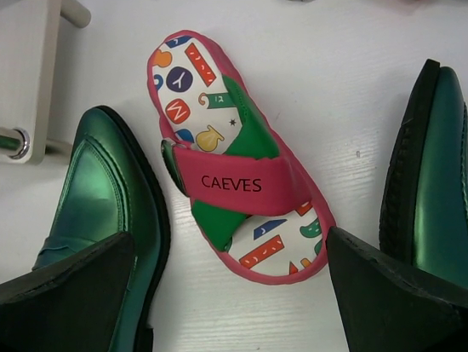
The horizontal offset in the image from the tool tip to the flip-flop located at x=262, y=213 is 0.8 inches right.
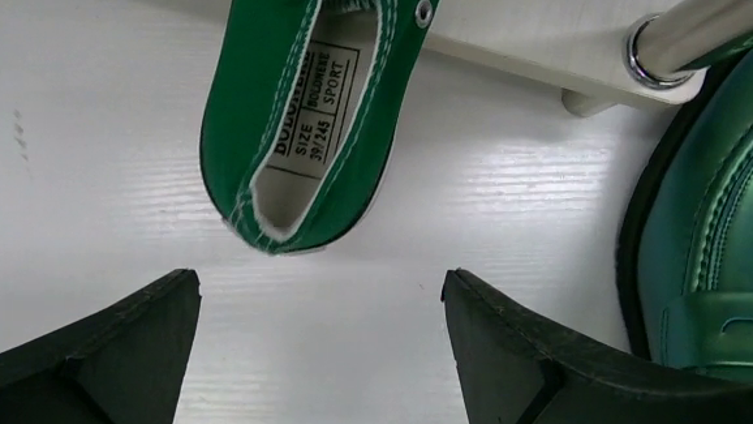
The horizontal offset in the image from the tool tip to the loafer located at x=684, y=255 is 6.0 inches right.
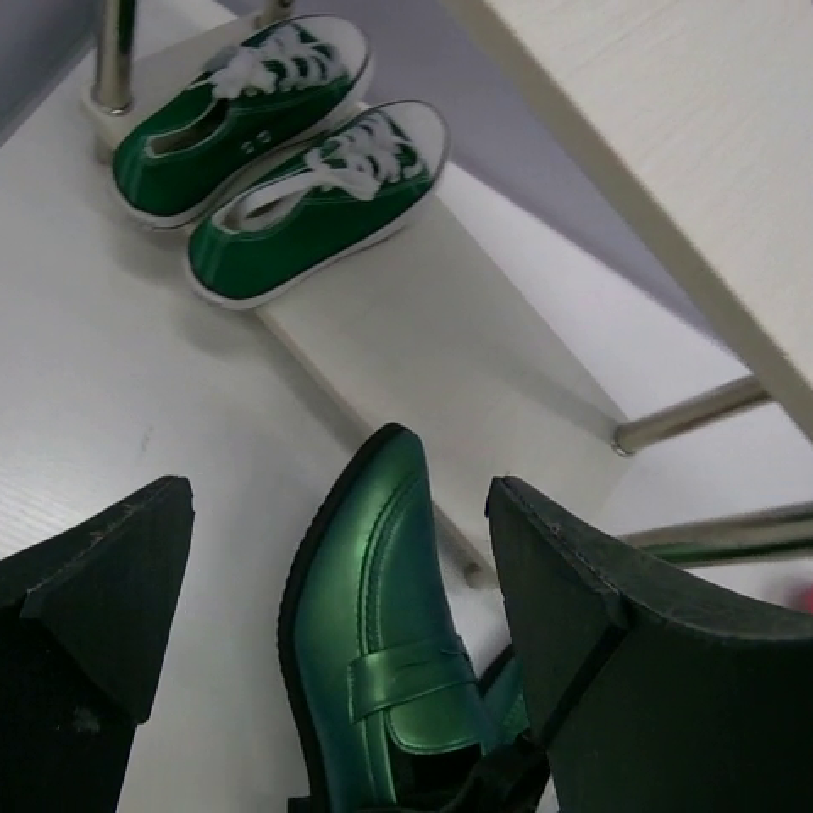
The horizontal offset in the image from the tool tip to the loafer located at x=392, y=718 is 0.8 inches right.
